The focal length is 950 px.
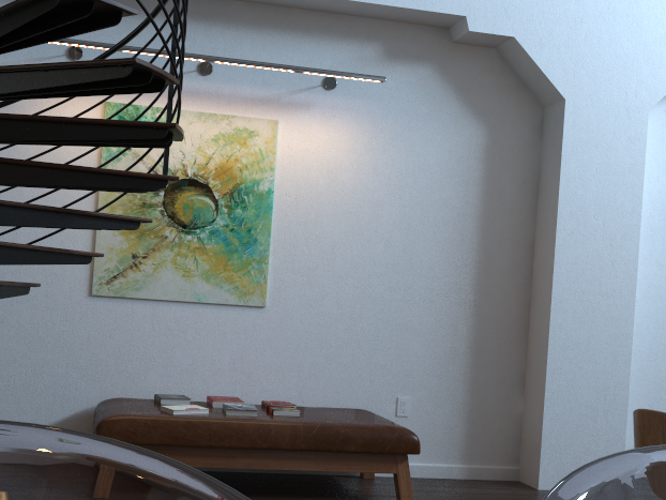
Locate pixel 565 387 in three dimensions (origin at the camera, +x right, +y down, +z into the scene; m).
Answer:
(1.52, 0.90, 6.22)

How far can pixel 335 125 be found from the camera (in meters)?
6.22

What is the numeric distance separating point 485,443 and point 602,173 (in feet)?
6.39

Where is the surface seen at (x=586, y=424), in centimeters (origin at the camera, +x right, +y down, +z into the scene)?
(166, 115, 624)

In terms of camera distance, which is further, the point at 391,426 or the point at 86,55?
the point at 86,55

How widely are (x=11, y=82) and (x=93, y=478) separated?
378cm

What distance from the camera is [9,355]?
5677mm

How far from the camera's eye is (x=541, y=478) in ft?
20.2

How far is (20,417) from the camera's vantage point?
5678mm

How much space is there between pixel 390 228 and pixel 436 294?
543mm

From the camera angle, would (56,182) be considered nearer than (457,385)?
Yes

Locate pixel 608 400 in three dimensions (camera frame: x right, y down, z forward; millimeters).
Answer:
(1815, 997, 6289)

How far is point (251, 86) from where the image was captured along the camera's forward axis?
610cm

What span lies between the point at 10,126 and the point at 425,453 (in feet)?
11.4

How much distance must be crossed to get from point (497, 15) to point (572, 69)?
0.61 metres

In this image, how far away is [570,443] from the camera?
6.21m

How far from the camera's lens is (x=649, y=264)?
6.73 metres

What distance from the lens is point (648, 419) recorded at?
129 inches

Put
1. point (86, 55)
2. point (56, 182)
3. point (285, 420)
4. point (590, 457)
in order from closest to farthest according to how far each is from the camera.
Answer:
1. point (56, 182)
2. point (285, 420)
3. point (86, 55)
4. point (590, 457)

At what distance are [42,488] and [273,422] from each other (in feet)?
15.0

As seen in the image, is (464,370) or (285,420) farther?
(464,370)

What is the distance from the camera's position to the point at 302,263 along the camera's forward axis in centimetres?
614

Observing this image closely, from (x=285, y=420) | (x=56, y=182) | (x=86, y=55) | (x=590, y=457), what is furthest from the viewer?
(x=590, y=457)
